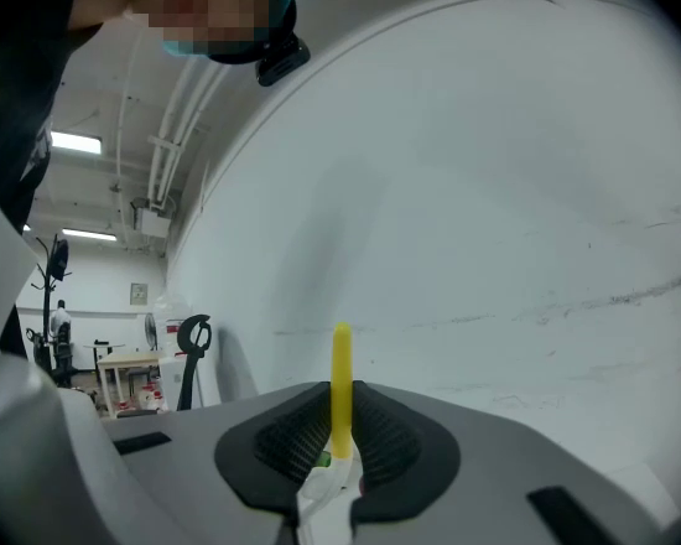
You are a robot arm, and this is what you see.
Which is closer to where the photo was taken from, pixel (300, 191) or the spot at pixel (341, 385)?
spot at pixel (341, 385)
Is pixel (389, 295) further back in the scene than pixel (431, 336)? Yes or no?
yes
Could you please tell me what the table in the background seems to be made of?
It seems to be made of light-coloured wood.
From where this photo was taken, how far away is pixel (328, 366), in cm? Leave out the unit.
39.6
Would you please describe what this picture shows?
A gripper with dark jaws holds a yellow stick-like object in front of a scuffed white wall, with a room containing a table, a coat stand and ceiling lights visible on the left.
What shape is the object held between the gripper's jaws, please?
Long and thin with a rounded tip
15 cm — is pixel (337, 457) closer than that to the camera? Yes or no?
yes
